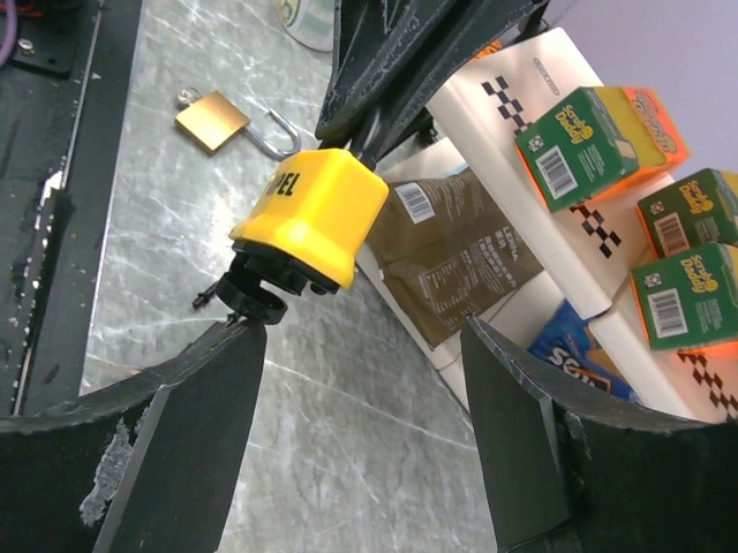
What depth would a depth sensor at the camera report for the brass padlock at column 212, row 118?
488 mm.
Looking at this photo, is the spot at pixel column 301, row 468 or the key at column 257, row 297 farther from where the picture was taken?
The spot at pixel column 301, row 468.
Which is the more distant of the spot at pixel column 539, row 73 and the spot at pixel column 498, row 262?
The spot at pixel column 498, row 262.
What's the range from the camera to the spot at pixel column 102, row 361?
372 mm.
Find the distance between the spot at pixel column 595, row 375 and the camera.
564 mm.
